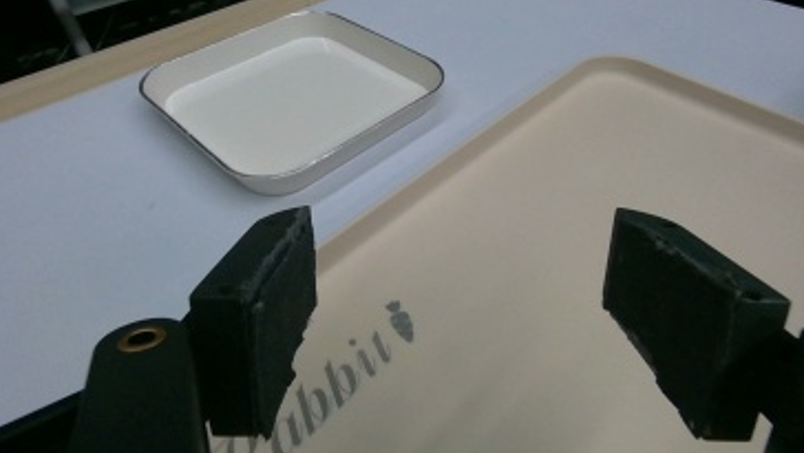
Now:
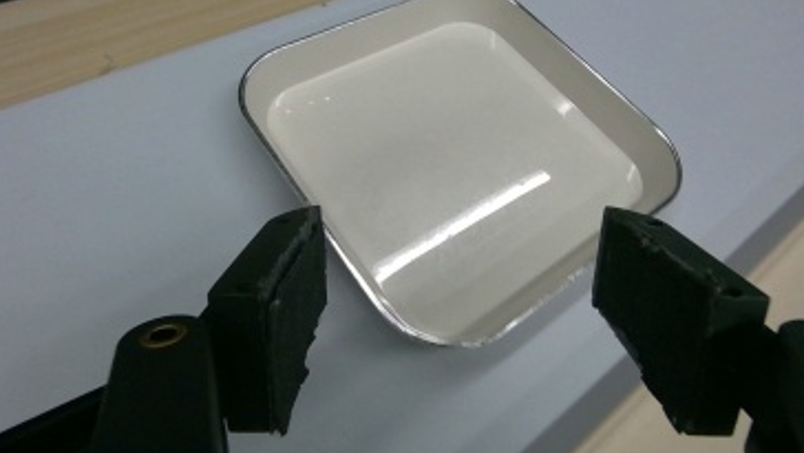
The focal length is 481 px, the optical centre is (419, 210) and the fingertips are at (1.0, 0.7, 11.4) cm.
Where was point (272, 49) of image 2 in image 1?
[163, 63]
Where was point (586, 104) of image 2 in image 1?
[388, 62]
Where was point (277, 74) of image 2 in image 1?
[169, 79]
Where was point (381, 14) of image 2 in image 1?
[240, 36]
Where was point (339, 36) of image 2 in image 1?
[212, 52]
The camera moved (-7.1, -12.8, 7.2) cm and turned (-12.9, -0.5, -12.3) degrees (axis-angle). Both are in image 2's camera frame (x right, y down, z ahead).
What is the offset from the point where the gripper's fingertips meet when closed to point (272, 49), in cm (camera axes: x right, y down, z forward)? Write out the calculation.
Same point in image 1: (163, 63)
Lens distortion: small
With the camera's turn undone = (163, 63) rotated by (12.9, 0.5, 12.3) degrees = (192, -124)
Parallax in y = -124 - 49 = -173 px
Pixels from centre = -124 - 210 = -334 px
Depth = (focal length · move down - pixels from centre · move ahead) / parallax = (481 · (-12.8) - (-334) · 7.2) / (-173) = (-6156.8 - (-2404.8)) / (-173) = -3752 / (-173) = 21.7 cm
Right of the camera = (x - centre x) · depth / focal length = (272 - 419) · 21.7 / 481 = -6.6 cm
Down from the camera = (y - centre y) · depth / focal length = (49 - 210) · 21.7 / 481 = -7.3 cm
From the fingertips = (right, down, depth) - fingertips = (-6.6, -7.3, 21.7) - (1.0, 0.7, 11.4) = (-7.6, -8.0, 10.3) cm
Would closing now pinch that exact spot? no
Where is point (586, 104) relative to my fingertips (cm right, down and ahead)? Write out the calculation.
Same point in image 1: (388, 62)
Lens distortion: small
With the camera's turn undone = (388, 62) rotated by (12.9, 0.5, 12.3) degrees = (437, -70)
Parallax in y = -70 - 104 = -174 px
Pixels from centre = -70 - 210 = -280 px
Depth = (focal length · move down - pixels from centre · move ahead) / parallax = (481 · (-12.8) - (-280) · 7.2) / (-174) = (-6156.8 - (-2016)) / (-174) = -4140.8 / (-174) = 23.8 cm
Right of the camera = (x - centre x) · depth / focal length = (586 - 419) · 23.8 / 481 = 8.3 cm
Down from the camera = (y - centre y) · depth / focal length = (104 - 210) · 23.8 / 481 = -5.2 cm
From the fingertips = (right, down, depth) - fingertips = (8.3, -5.2, 23.8) - (1.0, 0.7, 11.4) = (7.3, -5.9, 12.4) cm
Would closing now pinch that exact spot? no
